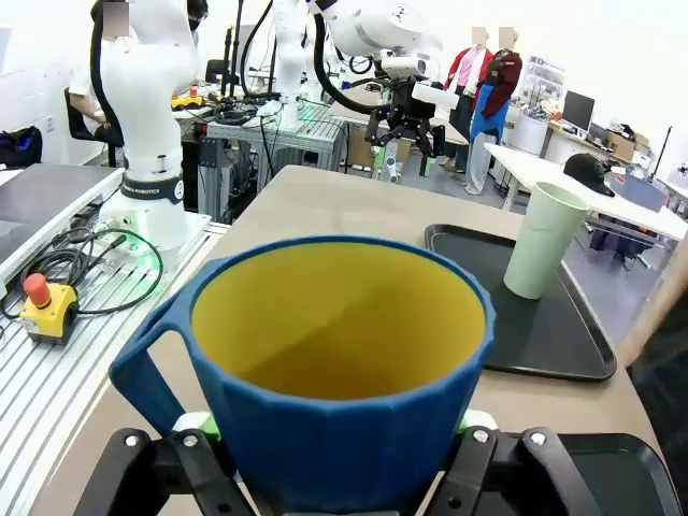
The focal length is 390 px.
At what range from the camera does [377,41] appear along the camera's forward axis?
0.60 m

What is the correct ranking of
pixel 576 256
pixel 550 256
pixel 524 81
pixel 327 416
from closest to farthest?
pixel 327 416, pixel 550 256, pixel 576 256, pixel 524 81

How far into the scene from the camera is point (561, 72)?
3.81 meters

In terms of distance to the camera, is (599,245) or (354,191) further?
(599,245)

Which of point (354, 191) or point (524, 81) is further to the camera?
point (524, 81)

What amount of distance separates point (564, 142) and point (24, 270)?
425.3 cm

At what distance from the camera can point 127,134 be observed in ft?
1.88

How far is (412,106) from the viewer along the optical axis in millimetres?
631

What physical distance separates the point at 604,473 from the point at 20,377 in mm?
741

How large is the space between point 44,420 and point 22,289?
12.07 inches

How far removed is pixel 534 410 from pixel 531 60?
16.333 ft

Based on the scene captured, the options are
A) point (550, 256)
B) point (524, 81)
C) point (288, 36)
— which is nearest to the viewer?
point (550, 256)

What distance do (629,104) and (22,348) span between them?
5.22 m

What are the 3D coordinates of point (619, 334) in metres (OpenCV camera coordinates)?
(1.746, 0.433, 2.008)

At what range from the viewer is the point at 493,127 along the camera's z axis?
327.0cm

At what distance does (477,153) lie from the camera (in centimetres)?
345.5

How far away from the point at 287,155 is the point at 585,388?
1847 mm

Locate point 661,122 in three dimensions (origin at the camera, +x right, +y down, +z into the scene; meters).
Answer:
(3.598, -1.643, 3.116)

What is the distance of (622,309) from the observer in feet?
7.43

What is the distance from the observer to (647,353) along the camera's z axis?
457mm

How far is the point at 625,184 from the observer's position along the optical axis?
136.1 centimetres

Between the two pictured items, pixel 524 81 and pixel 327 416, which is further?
pixel 524 81

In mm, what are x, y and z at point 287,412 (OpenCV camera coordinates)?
(-10, 25, 64)
